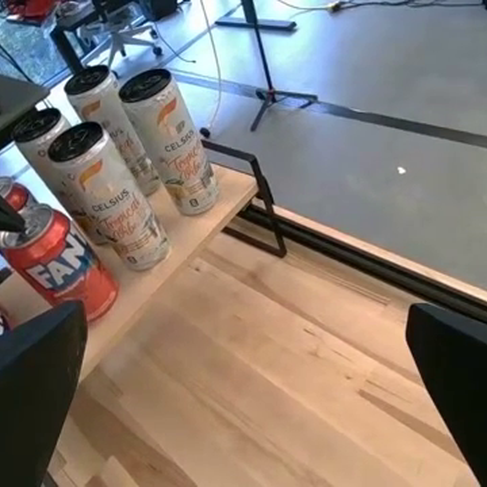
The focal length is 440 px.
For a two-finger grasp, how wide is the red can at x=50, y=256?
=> 6.0 cm.
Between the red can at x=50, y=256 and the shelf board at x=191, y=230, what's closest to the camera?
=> The red can.
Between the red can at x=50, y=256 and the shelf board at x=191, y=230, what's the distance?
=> 16.8 cm.
